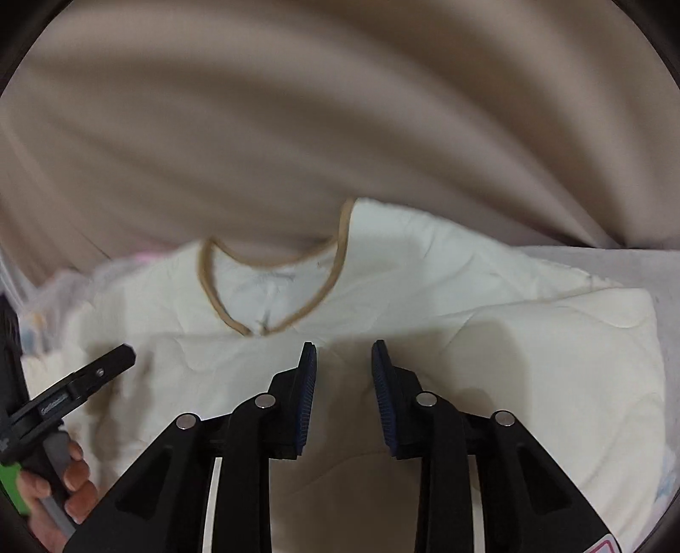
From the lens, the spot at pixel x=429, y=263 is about 5.7 inches away.
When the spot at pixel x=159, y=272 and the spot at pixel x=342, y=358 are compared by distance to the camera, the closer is the spot at pixel x=342, y=358.
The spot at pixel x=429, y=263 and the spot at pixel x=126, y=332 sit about 11.8 inches from each other.
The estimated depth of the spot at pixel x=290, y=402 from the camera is 3.2 inches.
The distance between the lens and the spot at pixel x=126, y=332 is 8.2 inches.
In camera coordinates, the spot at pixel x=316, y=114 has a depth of 5.1 inches.
